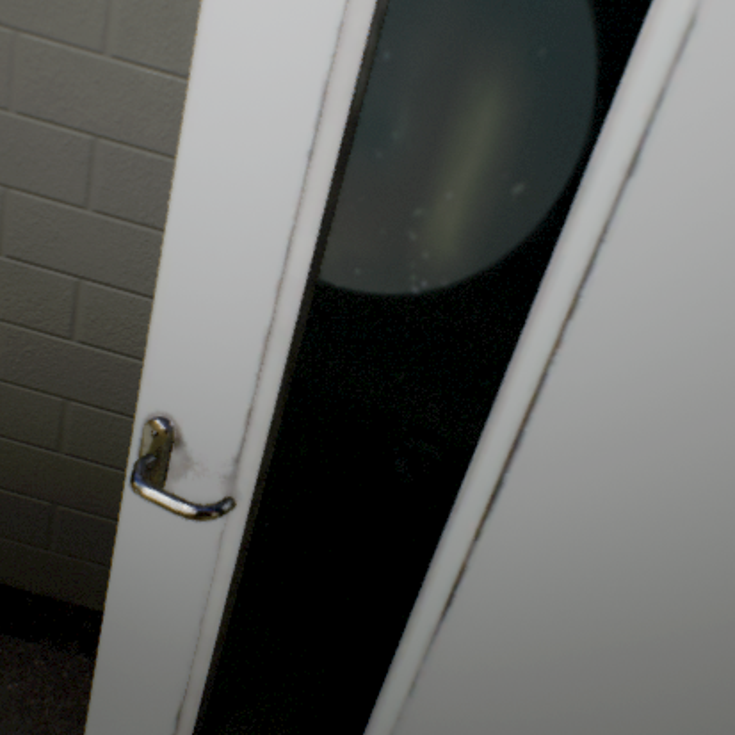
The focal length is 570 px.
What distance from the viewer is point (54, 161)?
1.28 metres

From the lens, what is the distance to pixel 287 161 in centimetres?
65

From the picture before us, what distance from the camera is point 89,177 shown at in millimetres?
1294

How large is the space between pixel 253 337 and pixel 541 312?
1.13 feet

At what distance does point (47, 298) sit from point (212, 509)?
98cm

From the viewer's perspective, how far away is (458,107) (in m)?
0.61

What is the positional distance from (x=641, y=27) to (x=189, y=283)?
1.83 ft

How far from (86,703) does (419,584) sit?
117 cm

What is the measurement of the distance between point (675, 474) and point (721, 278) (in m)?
0.20

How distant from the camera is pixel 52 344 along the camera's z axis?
4.67 feet

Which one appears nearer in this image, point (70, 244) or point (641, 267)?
point (641, 267)

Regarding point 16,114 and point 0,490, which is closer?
point 16,114

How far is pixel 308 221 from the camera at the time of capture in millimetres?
649

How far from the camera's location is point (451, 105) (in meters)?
0.62

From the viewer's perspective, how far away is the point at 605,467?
635 millimetres

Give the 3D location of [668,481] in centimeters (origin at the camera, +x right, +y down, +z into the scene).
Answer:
(32, 12, 62)

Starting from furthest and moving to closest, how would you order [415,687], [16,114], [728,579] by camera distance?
[16,114], [415,687], [728,579]

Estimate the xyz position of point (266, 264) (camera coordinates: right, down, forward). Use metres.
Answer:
(-0.13, -0.13, 0.69)

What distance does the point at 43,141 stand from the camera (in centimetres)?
127

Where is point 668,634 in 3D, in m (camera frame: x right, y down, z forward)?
(0.34, 0.30, 0.66)

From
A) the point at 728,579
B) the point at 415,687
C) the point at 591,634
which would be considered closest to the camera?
the point at 728,579

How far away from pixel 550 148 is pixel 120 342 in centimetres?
117

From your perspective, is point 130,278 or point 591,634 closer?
point 591,634
